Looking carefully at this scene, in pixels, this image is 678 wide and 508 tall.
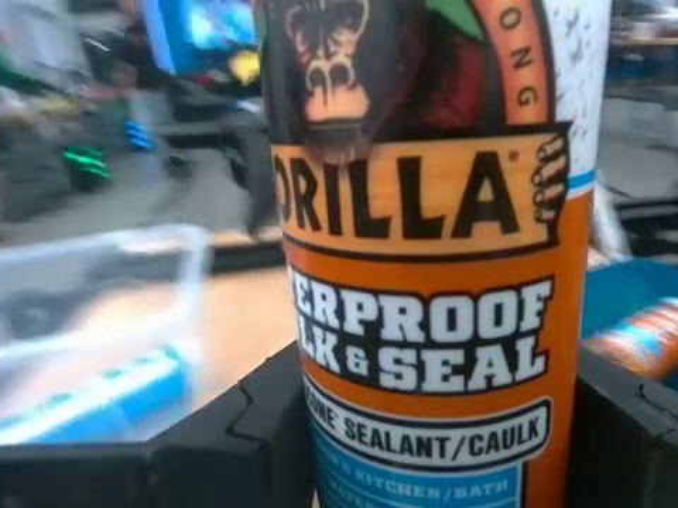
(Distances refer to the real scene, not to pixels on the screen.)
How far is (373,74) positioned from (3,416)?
33.6 centimetres

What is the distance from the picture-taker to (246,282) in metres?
0.677

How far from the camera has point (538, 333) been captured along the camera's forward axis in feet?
0.194

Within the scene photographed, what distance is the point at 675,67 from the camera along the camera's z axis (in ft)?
11.600

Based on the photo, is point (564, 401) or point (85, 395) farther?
point (85, 395)

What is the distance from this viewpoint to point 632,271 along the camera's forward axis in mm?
444

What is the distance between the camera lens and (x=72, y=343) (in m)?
0.275

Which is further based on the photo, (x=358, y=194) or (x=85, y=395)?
(x=85, y=395)

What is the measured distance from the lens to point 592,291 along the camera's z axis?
1.452ft

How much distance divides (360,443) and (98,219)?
3.967 m

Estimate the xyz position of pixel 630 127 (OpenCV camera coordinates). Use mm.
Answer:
(2626, -1142, 3895)

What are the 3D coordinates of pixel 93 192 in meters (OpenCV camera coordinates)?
(-2.235, -0.562, 4.361)

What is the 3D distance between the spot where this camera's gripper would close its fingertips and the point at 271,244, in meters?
0.662

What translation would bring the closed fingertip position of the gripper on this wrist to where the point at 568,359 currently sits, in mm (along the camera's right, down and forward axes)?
(14, -5, -44)

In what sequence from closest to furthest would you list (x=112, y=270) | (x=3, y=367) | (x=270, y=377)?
(x=270, y=377) → (x=3, y=367) → (x=112, y=270)

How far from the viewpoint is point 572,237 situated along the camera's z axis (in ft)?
0.193

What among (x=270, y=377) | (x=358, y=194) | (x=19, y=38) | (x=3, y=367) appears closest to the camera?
(x=358, y=194)

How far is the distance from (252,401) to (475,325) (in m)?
0.035

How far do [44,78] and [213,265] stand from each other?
463.8 centimetres

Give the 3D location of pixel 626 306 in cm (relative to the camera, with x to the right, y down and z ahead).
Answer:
(30.0, 5.5, 45.1)

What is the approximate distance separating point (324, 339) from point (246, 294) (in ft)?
1.960

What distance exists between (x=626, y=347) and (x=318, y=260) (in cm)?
34.6

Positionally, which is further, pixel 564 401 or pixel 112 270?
pixel 112 270

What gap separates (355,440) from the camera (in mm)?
66

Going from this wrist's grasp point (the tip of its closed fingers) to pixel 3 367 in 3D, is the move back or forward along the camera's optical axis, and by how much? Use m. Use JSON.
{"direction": "forward", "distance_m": 0.161}

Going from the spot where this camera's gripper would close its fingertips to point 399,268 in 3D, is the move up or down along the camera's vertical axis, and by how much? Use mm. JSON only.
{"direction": "up", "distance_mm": 18}

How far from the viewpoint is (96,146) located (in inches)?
181.94
